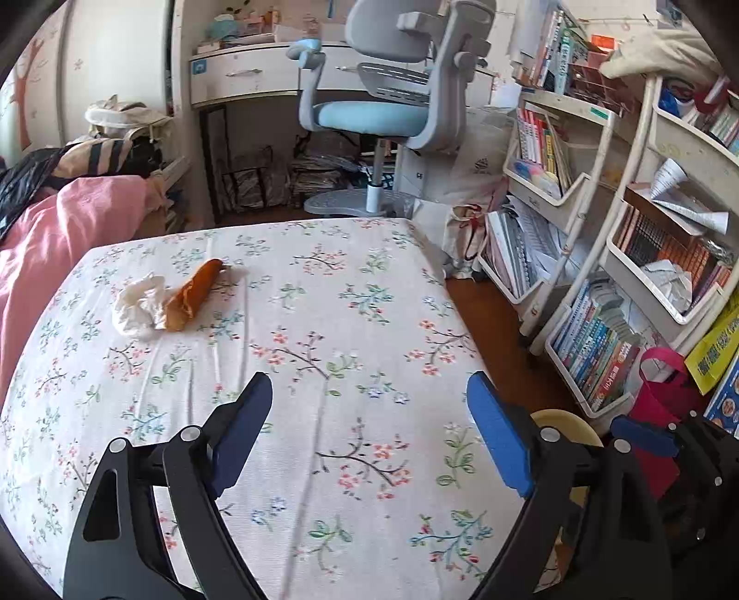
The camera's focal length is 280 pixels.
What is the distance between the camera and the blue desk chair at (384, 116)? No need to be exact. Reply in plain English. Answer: In camera coordinates, the blue desk chair at (384, 116) has a depth of 53 cm.
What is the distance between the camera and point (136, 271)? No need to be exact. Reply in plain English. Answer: In camera coordinates, point (136, 271) has a depth of 26 cm.
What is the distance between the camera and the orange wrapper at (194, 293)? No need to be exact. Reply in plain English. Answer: In camera coordinates, the orange wrapper at (194, 293) has a depth of 22 cm.
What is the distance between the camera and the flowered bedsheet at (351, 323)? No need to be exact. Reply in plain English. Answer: In camera coordinates, the flowered bedsheet at (351, 323) has a depth of 23 cm.
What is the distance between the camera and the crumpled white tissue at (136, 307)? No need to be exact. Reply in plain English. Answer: In camera coordinates, the crumpled white tissue at (136, 307) has a depth of 19 cm.
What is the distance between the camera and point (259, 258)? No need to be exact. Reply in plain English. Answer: In camera coordinates, point (259, 258) has a depth of 29 cm.
